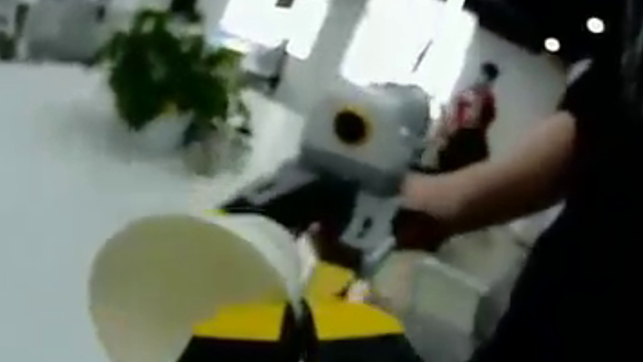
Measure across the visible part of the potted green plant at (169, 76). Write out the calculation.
True size ≈ 29.5 cm
Edges: (112, 94), (236, 56)
Size in the image = √((236 − 112)² + (94 − 56)²) = 130 px
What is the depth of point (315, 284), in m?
0.182
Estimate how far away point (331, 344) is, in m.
0.083
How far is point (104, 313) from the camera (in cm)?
11.1
